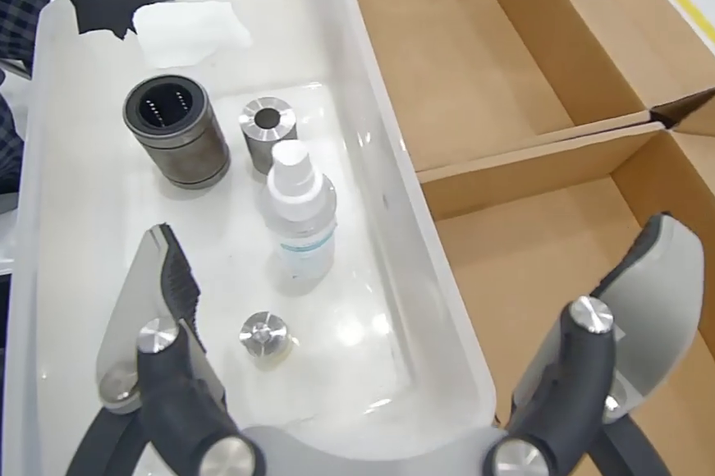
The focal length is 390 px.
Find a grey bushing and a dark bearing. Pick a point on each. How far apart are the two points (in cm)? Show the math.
Grey bushing: pixel (268, 130), depth ≈ 27.0 cm
Dark bearing: pixel (177, 130), depth ≈ 24.2 cm
Gap in the image plane ≈ 4.8 cm
Depth gap = 27.0 - 24.2 = 2.8 cm
Straight-line distance = sqrt(gap in the image plane^2 + depth gap^2) = sqrt(4.8^2 + 2.8^2) = 5.6 cm
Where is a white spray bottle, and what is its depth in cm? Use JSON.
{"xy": [299, 217], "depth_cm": 19.2}
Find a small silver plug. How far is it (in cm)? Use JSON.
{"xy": [264, 334], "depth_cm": 21.7}
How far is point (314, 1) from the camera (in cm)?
28.4
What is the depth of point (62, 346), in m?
0.242
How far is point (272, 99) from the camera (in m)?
0.281
